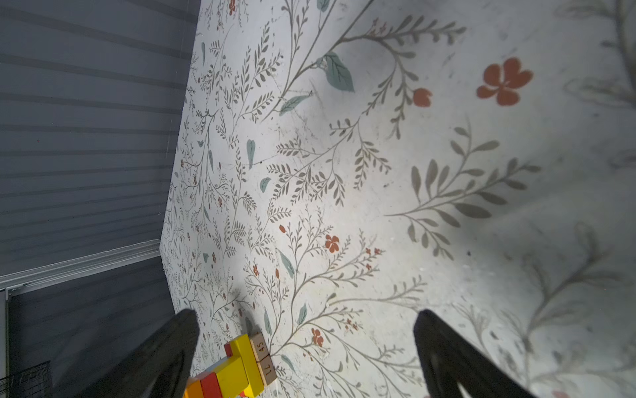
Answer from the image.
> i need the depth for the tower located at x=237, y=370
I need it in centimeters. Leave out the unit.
25.5
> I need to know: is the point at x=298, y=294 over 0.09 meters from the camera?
yes
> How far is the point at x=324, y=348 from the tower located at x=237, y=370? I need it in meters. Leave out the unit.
0.127
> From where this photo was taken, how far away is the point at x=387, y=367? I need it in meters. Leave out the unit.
0.149
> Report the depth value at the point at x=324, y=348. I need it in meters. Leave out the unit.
0.196
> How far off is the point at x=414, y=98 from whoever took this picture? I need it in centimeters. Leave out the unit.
11.6
